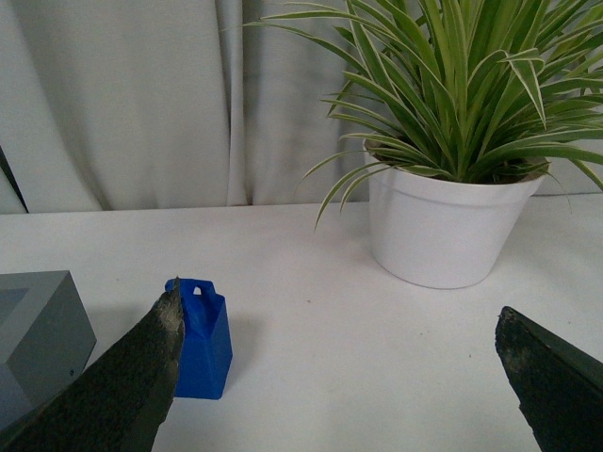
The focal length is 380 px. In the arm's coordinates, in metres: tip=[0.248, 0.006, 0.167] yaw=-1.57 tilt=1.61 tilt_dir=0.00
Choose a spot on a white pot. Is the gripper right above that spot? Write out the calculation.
White pot: pixel (443, 221)
Spot straight below the gripper: below the picture
Gap right in the picture ≈ 0.121 m
Gap up in the picture ≈ 0.234 m
Picture right, in the arm's axes = (cos(yaw), sin(yaw)) = (cos(-1.57), sin(-1.57)) = (0.001, -1.000)
Picture up, in the arm's axes = (-sin(yaw), cos(yaw)) = (1.000, 0.001)
Move = gap right · picture right + gap up · picture up = 0.121 · (0.001, -1.000) + 0.234 · (1.000, 0.001) = (0.234, -0.121) m
New position = tip + move = (0.248, 0.006) + (0.234, -0.121) = (0.482, -0.115) m
Distance to move = √(0.234² + (-0.121)²) = 0.263 m
Lined up (within 0.02 m)? 0.263 ≥ 0.02, so no
